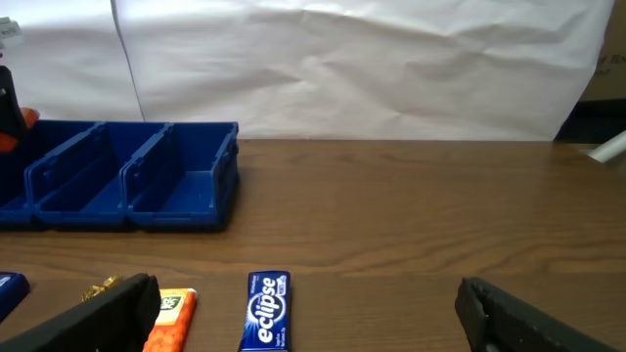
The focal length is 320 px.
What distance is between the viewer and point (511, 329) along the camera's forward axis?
0.246 ft

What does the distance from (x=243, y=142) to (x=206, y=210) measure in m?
0.23

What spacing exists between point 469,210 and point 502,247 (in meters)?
0.07

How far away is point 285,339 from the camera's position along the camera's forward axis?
9.62 inches

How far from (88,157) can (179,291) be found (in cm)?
26.0

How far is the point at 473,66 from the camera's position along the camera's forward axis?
556 mm

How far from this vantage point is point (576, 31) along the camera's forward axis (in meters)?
0.53

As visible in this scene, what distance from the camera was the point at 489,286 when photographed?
8.6 cm

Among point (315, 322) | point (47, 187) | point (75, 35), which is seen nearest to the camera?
point (315, 322)

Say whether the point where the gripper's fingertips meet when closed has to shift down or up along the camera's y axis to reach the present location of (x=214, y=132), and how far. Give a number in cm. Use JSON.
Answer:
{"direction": "up", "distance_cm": 9.9}

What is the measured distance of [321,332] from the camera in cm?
27.0

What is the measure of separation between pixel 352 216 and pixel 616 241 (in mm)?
313

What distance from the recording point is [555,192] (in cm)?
47.4

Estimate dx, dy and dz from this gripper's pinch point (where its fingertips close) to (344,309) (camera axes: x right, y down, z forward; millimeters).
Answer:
(30, 88, 192)

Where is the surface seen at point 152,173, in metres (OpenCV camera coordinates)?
(-0.197, -0.007, 0.396)

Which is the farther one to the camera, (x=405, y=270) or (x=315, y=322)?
(x=405, y=270)

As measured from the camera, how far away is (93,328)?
0.224ft

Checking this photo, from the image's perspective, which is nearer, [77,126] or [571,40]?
[77,126]

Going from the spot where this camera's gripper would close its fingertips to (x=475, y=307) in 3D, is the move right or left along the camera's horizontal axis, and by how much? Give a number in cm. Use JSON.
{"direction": "right", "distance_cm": 4.6}

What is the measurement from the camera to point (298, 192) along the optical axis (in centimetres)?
46.3

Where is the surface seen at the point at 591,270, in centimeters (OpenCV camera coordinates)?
(29.7, 9.7, 33.7)

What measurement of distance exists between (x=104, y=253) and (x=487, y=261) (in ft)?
1.37

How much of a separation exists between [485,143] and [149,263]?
24.28 inches

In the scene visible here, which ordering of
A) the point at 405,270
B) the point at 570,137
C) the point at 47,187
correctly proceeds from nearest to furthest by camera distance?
the point at 405,270 < the point at 47,187 < the point at 570,137

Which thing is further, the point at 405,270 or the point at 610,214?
the point at 610,214

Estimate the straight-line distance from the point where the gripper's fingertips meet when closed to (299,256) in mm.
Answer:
256

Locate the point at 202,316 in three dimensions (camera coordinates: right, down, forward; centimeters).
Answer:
(-9.6, 12.1, 28.2)
